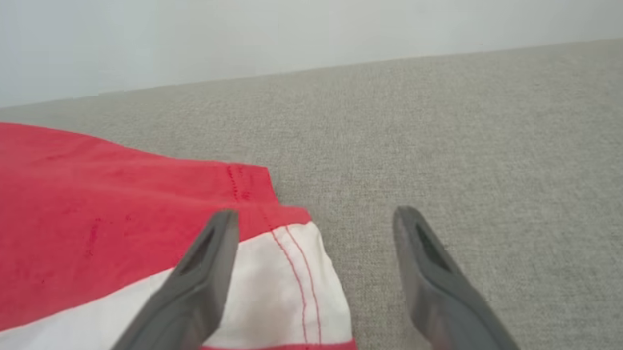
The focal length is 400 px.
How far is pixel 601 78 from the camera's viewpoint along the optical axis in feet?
0.93

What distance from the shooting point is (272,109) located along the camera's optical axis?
31.2 centimetres

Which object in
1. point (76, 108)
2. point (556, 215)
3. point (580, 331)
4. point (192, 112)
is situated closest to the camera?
point (580, 331)

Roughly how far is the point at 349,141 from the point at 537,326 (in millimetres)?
150

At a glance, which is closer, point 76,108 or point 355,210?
point 355,210

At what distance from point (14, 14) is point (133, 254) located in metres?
0.64

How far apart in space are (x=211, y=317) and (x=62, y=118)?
0.34m

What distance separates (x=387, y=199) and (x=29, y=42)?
658 millimetres

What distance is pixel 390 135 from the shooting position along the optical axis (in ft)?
0.82

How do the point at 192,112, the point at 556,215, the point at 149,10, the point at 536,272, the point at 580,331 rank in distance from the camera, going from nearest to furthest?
the point at 580,331
the point at 536,272
the point at 556,215
the point at 192,112
the point at 149,10

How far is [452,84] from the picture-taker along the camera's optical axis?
306mm

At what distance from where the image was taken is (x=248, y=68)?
1.973 ft

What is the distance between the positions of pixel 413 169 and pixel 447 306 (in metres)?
0.15

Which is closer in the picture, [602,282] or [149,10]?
[602,282]

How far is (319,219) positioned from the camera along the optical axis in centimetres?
19.5

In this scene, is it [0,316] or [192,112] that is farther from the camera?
[192,112]

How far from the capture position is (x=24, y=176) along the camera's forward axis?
0.542ft

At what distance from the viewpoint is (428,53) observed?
21.80 inches

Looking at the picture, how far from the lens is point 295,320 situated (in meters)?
0.14

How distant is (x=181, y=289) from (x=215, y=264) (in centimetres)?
1.1

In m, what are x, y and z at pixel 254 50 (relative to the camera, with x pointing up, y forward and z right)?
(0.177, 0.588, -0.081)

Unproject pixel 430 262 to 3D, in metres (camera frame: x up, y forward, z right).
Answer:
(-0.020, 0.088, 0.028)

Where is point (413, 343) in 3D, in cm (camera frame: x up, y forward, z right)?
(-6.1, 13.7, 3.7)
